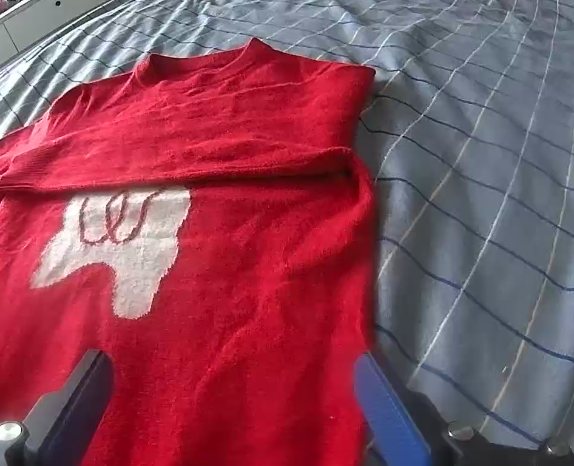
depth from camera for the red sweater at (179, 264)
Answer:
Relative to the camera, the red sweater at (179, 264) sits at a depth of 21.7 centimeters.
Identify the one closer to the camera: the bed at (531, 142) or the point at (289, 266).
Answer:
Between the point at (289, 266) and the bed at (531, 142), the nearer to the camera turns out to be the point at (289, 266).
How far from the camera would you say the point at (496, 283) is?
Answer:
In camera coordinates, the point at (496, 283) has a depth of 19.2 centimeters.
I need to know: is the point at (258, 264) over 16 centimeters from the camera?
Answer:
yep
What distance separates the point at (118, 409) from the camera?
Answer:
The image puts the point at (118, 409) at a depth of 16.4 centimeters.
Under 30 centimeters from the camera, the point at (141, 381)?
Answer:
yep
